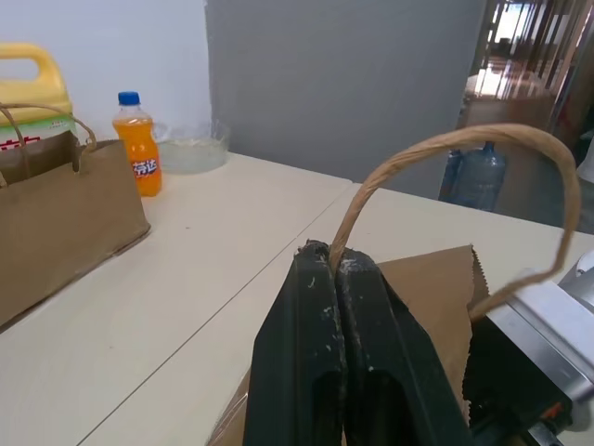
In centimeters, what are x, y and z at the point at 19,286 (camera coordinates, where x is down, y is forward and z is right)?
(5.5, 34.5, -26.2)

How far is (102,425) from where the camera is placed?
265 mm

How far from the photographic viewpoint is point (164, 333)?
34.5 cm

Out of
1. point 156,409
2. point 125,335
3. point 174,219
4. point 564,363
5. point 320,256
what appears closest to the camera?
point 320,256

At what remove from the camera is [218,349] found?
330mm

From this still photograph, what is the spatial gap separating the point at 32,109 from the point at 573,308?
51.6 centimetres

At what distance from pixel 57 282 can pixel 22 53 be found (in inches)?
10.77

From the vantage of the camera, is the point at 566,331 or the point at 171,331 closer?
the point at 566,331

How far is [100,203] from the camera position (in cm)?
41.1

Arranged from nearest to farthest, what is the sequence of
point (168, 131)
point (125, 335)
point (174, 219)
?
point (125, 335) → point (174, 219) → point (168, 131)

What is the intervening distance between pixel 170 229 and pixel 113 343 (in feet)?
0.681

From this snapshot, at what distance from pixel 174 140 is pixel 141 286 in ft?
1.454

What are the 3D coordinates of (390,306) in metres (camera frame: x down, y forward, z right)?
(0.015, 0.069, 0.017)

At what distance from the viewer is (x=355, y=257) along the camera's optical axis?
0.082m

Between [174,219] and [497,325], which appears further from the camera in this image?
[174,219]

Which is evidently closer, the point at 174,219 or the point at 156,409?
the point at 156,409

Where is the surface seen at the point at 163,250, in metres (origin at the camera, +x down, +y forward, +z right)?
(0.029, 0.469, -0.169)

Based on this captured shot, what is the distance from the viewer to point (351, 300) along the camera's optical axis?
0.069 m

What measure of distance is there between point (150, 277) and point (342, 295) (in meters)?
0.392

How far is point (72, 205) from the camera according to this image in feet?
1.246

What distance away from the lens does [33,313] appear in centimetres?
36.2

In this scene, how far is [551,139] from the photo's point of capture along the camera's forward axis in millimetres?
74

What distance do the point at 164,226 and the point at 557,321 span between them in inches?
18.96
